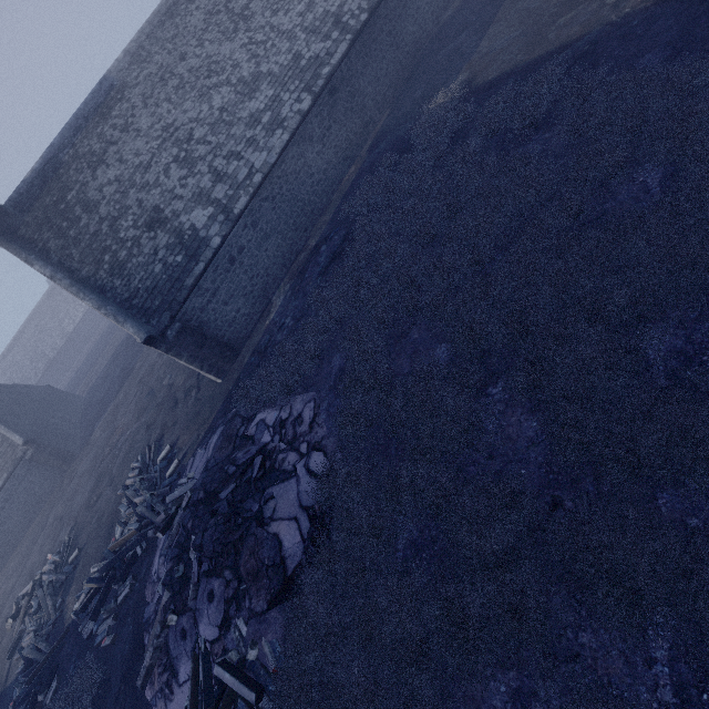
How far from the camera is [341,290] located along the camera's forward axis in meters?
10.7

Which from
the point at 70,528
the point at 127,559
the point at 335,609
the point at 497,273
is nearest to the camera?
the point at 335,609

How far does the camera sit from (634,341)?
4781mm

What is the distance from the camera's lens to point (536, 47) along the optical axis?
34.3 feet

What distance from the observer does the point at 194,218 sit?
13680mm

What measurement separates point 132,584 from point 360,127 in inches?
770

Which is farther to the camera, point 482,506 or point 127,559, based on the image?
point 127,559

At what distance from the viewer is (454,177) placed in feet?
31.2

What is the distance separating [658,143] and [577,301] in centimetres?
336

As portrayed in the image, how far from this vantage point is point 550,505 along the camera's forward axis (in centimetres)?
482

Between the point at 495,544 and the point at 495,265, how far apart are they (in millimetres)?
5024

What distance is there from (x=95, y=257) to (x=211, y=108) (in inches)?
302

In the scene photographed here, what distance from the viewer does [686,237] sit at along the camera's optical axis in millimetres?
4980

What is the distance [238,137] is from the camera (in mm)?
14250

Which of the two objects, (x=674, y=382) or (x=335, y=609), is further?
(x=335, y=609)

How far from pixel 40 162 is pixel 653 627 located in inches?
887

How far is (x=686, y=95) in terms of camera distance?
6.22 metres

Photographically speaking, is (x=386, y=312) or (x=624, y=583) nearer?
(x=624, y=583)

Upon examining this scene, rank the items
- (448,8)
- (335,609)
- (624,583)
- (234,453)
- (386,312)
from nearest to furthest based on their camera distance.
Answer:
(624,583) → (335,609) → (386,312) → (234,453) → (448,8)

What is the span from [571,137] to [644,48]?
242cm

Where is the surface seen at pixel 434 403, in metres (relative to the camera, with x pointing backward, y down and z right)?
(-6.48, 0.90, 1.47)

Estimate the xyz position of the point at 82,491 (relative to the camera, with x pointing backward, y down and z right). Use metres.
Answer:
(-20.48, 7.91, -15.72)

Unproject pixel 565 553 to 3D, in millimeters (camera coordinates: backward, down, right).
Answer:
(-4312, 2419, 2567)
